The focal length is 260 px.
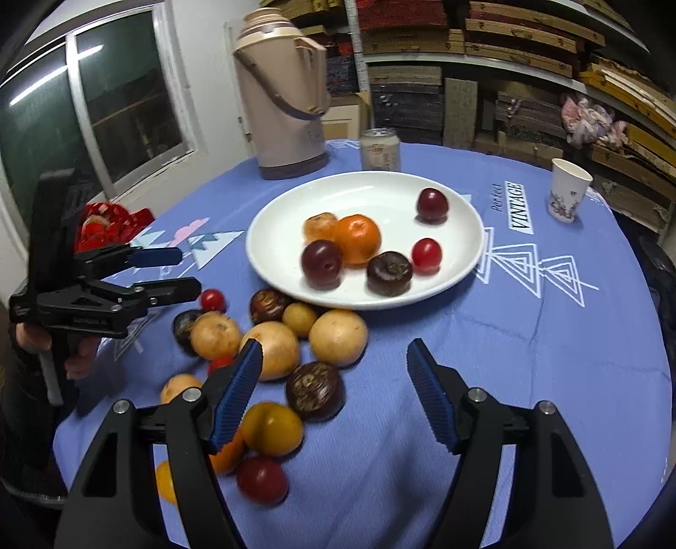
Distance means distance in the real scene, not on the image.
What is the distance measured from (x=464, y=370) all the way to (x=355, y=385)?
8.1 cm

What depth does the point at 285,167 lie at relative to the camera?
0.481 meters

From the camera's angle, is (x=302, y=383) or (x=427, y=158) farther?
(x=427, y=158)

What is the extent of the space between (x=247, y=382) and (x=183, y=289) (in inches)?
4.12

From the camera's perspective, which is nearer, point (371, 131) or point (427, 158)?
point (371, 131)

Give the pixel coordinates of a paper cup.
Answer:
[568, 190]

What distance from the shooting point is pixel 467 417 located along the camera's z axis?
0.066 metres

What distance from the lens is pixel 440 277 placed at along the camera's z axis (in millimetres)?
220

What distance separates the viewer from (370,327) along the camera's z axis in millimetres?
209

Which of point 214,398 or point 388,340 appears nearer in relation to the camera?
point 214,398

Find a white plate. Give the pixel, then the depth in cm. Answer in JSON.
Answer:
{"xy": [380, 190], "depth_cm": 35.2}

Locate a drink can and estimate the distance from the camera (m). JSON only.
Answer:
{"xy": [380, 149], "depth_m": 0.348}

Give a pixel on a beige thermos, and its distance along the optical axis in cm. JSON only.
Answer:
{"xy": [283, 93], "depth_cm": 37.7}

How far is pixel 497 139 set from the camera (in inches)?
38.17

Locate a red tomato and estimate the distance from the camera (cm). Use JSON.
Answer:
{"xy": [212, 299], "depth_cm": 23.2}

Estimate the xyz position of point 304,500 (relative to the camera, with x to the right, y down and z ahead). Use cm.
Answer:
(-1.8, 13.7, 11.6)

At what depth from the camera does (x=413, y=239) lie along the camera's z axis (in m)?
0.276

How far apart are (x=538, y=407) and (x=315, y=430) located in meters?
0.137

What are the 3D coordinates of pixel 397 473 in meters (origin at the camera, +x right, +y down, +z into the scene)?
(0.039, 0.120, 0.122)

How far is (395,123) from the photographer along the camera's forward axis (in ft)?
3.924

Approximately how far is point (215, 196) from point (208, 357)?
413 mm

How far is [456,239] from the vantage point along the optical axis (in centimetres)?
26.2
